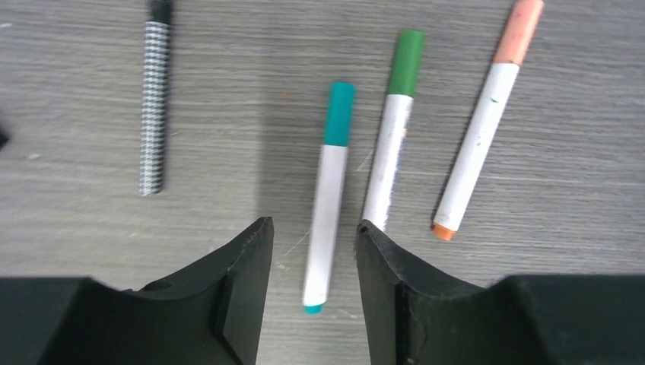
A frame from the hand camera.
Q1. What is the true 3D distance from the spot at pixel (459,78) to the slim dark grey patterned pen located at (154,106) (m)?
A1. The distance is about 0.152m.

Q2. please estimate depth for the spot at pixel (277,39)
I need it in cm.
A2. 16.2cm from the camera.

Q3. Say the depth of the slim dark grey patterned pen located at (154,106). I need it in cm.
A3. Close to 15.9cm.

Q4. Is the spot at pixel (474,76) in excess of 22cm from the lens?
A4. No.

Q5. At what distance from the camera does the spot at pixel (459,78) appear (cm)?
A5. The spot at pixel (459,78) sits about 16.7cm away.

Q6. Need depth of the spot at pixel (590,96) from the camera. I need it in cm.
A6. Roughly 17.0cm.

